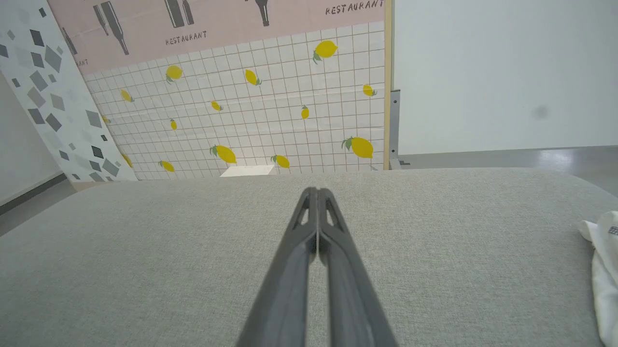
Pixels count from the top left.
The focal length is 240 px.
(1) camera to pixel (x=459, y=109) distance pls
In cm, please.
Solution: 96.0 cm
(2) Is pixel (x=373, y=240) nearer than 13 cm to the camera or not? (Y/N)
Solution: N
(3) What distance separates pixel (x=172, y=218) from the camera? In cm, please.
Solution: 36.9 cm
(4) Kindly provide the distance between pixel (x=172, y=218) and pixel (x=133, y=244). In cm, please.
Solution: 6.1 cm
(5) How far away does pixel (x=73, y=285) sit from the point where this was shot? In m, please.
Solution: 0.273 m
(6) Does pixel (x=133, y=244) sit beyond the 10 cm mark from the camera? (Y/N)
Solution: Y
